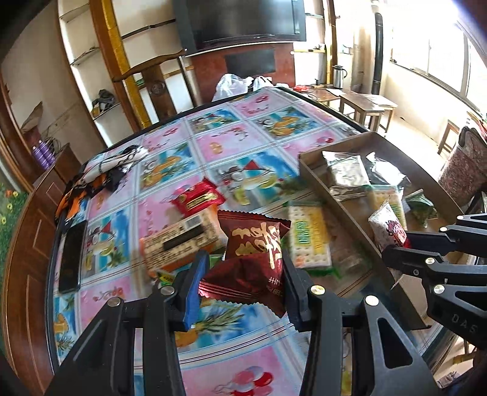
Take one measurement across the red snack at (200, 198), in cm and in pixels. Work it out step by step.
Physical size ≈ 6.6 cm
Opposite edges: (181, 213), (216, 188)
Size in the image = √((216 - 181)² + (213 - 188)²) = 43 px
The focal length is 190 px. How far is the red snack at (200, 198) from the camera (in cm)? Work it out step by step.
Depth = focal length × physical size / size in the image = 190 × 6.6 / 43 = 29.2 cm
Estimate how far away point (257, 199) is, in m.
0.28
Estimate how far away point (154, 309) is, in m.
0.06
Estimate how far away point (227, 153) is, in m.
0.36
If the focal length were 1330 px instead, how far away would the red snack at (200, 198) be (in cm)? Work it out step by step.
Depth = focal length × physical size / size in the image = 1330 × 6.6 / 43 = 204.1 cm
